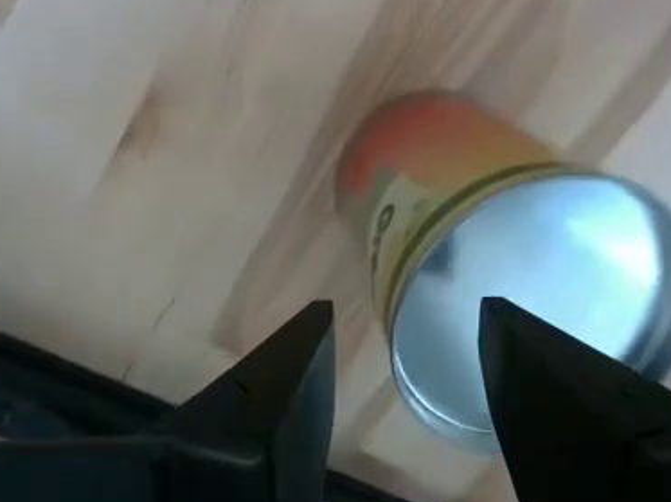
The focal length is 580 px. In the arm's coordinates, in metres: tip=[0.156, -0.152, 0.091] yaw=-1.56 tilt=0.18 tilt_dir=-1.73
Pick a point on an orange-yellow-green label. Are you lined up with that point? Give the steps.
Orange-yellow-green label: at (432, 155)
Going straight down, the gripper lands at: (387, 287)
Gap right in the image ≈ 0.016 m
Gap up in the image ≈ 0.022 m
Image right, in the arm's axes = (cos(yaw), sin(yaw)) = (cos(-1.56), sin(-1.56)) = (0.011, -1.000)
Image up, in the arm's axes = (-sin(yaw), cos(yaw)) = (1.000, 0.011)
Move = gap right * image right + gap up * image up = 0.016 * (0.011, -1.000) + 0.022 * (1.000, 0.011) = (0.022, -0.016) m
Target = tip + move = (0.156, -0.152) + (0.022, -0.016) = (0.178, -0.168) m
Distance to move = sqrt(0.022^2 + (-0.016)^2) = 0.027 m
Lined up (within 0.02 m)? 0.027 >= 0.02, so no
